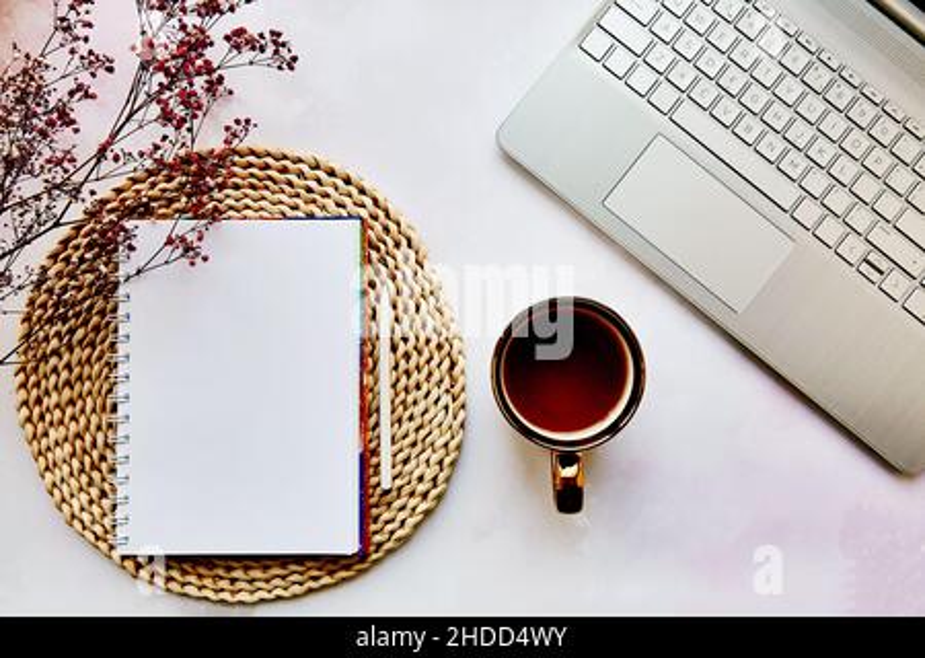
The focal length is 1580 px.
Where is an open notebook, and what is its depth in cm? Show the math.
Position in the image: (243, 395)
Edges: (223, 552), (264, 223)
Span in pixels = √((264 − 223)² + (552 − 223)²) = 332 px
Real span ≈ 20.9 cm
Distance from the camera = focal length × real span / span in pixels = 1580 × 20.9 / 332 = 99.5 cm
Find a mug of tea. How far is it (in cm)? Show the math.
Position in the image: (568, 383)
Edges: (568, 297), (568, 513)
Span in pixels = 513 − 297 = 216 px
Real span ≈ 13.3 cm
Distance from the camera = focal length × real span / span in pixels = 1580 × 13.3 / 216 = 97.3 cm
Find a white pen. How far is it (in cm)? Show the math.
Position in the image: (385, 389)
Edges: (383, 286), (385, 490)
Span in pixels = √((385 − 383)² + (490 − 286)²) = 204 px
Real span ≈ 12.8 cm
Distance from the camera = focal length × real span / span in pixels = 1580 × 12.8 / 204 = 99.1 cm
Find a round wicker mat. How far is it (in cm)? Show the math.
Position in the image: (87, 375)
Edges: (21, 399), (461, 350)
Span in pixels = √((461 − 21)² + (399 − 350)²) = 443 px
Real span ≈ 28.0 cm
Distance from the camera = focal length × real span / span in pixels = 1580 × 28.0 / 443 = 99.9 cm
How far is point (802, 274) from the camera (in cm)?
98.7
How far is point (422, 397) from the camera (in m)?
0.997
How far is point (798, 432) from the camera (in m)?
1.015
